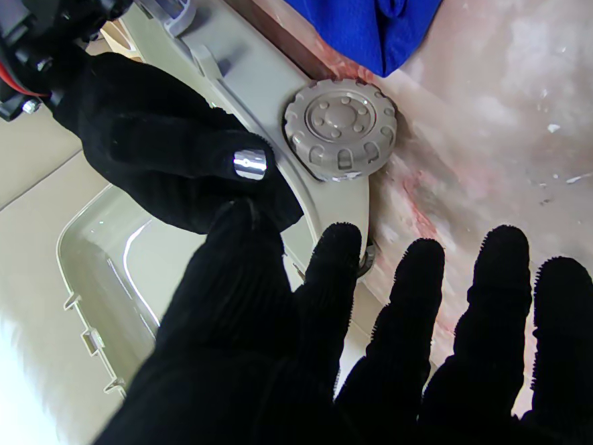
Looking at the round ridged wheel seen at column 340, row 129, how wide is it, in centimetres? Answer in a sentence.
That'd be about 5.6 cm.
